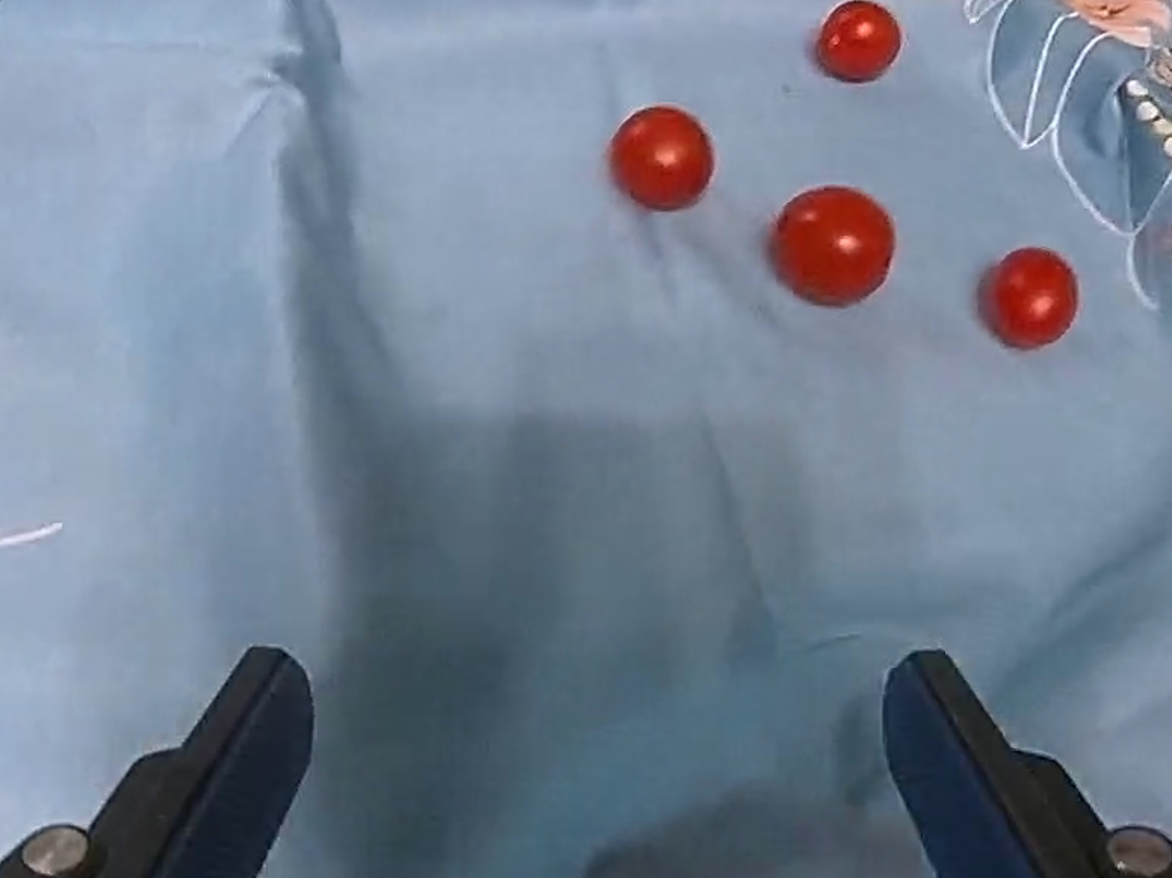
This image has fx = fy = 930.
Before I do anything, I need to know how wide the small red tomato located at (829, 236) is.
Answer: about 1.3 in
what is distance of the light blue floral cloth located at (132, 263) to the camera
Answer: about 8.5 in
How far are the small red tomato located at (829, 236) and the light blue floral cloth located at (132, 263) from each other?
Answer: about 7.1 in
